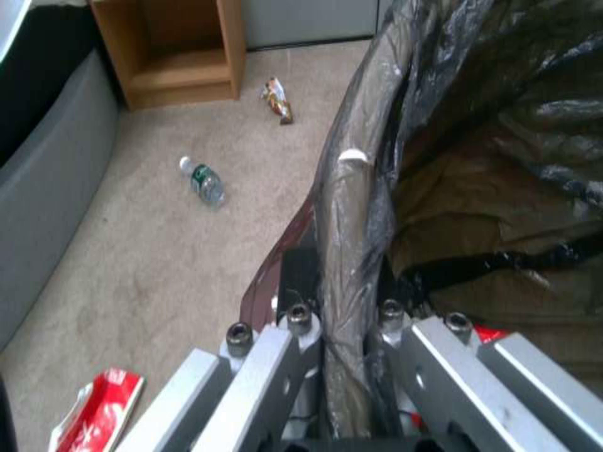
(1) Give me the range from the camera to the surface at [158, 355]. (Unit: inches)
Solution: 22.4 in
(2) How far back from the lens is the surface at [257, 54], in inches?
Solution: 48.2 in
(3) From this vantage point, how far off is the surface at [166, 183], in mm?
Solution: 827 mm
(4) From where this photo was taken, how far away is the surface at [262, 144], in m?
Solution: 0.899 m
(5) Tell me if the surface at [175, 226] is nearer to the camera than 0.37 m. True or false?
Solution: False
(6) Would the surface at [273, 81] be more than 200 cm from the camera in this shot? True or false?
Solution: False
